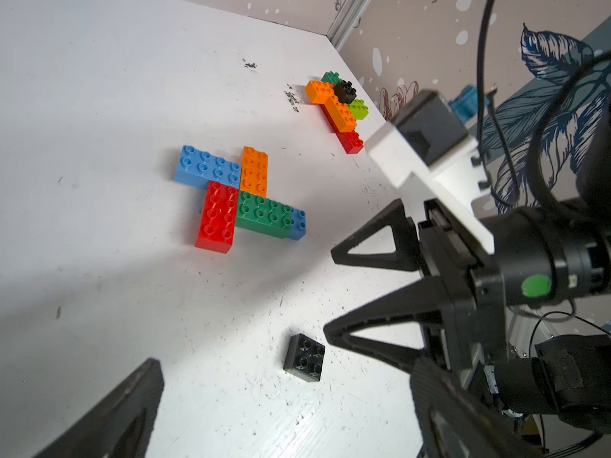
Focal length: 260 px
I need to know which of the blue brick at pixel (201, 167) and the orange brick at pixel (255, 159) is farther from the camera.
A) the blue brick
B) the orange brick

B

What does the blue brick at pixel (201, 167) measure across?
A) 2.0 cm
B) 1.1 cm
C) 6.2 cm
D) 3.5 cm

D

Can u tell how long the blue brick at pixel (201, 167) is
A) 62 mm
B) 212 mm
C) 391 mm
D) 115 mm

A

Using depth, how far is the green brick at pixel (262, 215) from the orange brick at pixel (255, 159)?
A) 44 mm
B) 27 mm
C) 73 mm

C

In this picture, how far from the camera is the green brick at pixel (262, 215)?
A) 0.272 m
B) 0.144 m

A

